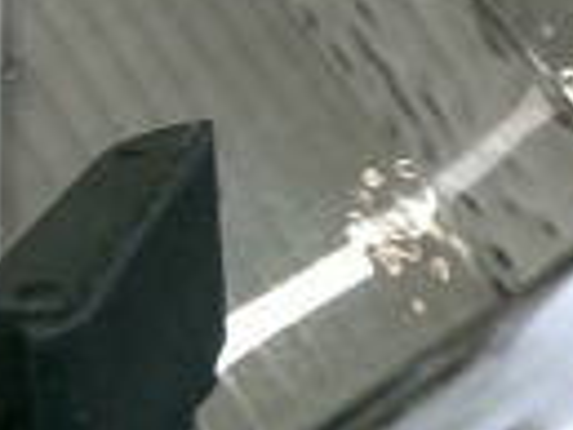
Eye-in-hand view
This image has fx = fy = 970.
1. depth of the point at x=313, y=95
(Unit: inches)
Looks like 10.2 inches.
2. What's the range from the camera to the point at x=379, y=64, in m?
Looks like 0.241 meters.
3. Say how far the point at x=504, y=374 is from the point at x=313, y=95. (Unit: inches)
Somewhere around 3.5 inches.
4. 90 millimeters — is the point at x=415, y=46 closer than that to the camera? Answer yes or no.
No
